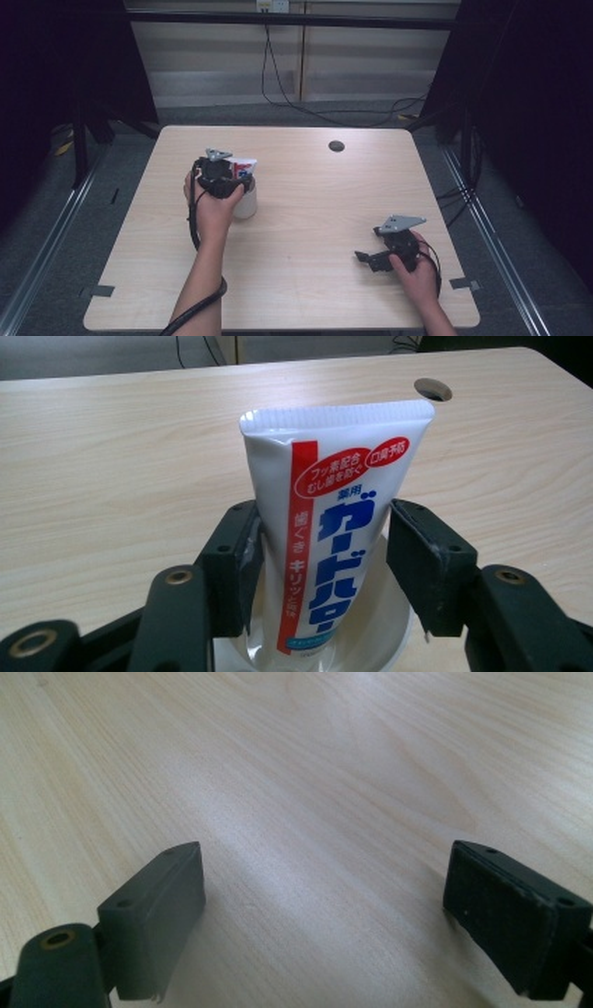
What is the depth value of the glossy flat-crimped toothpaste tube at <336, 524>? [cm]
9.0cm.
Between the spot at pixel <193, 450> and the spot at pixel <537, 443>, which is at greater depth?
I think the spot at pixel <537, 443>.
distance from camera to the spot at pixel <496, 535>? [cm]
Maybe 25.8cm.
